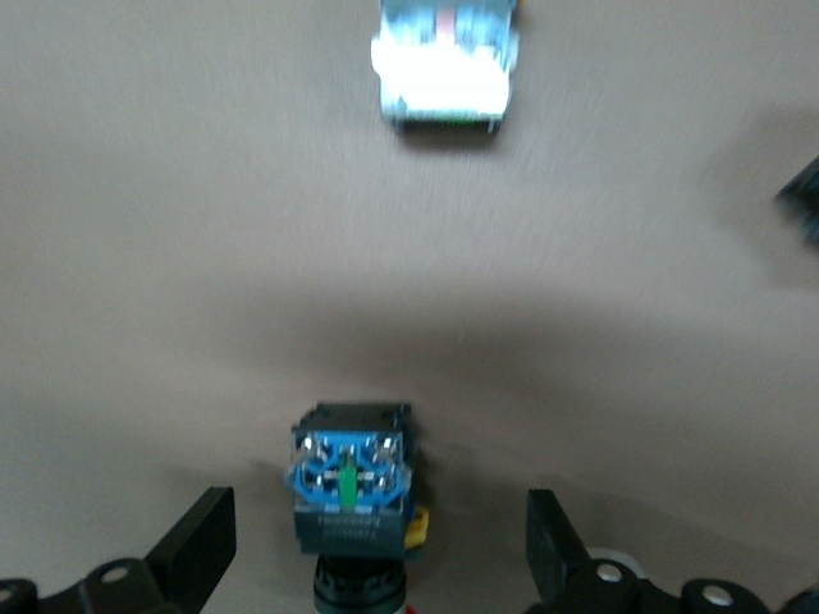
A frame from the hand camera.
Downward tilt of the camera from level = 81 degrees
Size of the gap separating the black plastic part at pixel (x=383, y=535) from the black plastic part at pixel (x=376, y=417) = 16mm
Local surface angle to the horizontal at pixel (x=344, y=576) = 18 degrees
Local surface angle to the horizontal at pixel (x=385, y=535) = 3 degrees
